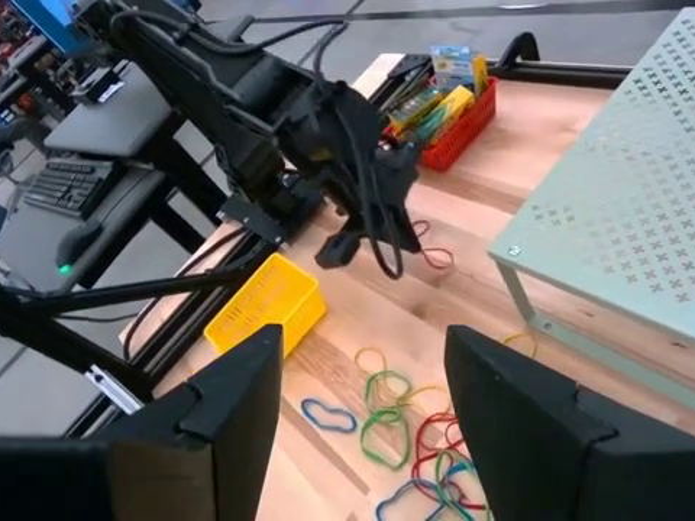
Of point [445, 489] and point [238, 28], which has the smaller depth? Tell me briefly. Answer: Between point [445, 489] and point [238, 28], the one closer to the camera is point [445, 489].
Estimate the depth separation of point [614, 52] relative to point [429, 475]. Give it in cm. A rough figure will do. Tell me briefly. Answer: The front-to-back separation from point [429, 475] back to point [614, 52] is 151cm.
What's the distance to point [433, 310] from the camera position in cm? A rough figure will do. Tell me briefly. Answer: The z-distance from the camera to point [433, 310] is 56cm.
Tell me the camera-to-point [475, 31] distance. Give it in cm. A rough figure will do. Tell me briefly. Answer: Measured from the camera, point [475, 31] is 252cm away.
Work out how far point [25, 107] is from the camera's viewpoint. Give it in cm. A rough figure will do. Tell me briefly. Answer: From the viewpoint of this photo, point [25, 107] is 350cm away.
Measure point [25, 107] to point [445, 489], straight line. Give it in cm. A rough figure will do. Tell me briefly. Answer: The direct distance between point [25, 107] and point [445, 489] works out to 425cm.
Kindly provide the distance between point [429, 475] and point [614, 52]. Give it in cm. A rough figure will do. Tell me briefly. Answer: The straight-line distance between point [429, 475] and point [614, 52] is 209cm.
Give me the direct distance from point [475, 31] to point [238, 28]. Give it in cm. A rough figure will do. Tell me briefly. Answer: Between point [475, 31] and point [238, 28], the distance is 183cm.
